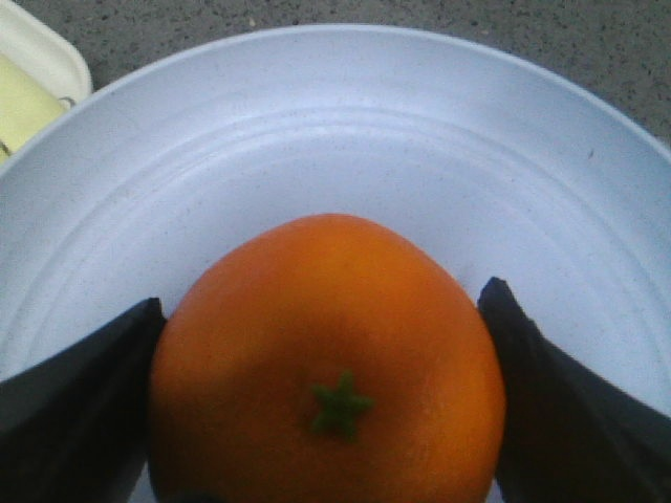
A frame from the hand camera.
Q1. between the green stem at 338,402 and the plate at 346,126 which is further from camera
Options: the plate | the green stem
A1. the plate

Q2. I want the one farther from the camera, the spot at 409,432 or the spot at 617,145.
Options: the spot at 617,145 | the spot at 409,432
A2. the spot at 617,145

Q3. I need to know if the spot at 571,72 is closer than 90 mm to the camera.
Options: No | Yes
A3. No

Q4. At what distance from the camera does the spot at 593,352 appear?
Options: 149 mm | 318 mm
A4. 149 mm

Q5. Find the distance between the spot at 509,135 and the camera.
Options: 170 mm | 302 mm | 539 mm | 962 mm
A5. 170 mm

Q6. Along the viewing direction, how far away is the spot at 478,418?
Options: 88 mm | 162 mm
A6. 88 mm

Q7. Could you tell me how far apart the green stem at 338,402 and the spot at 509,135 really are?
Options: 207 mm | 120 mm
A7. 120 mm

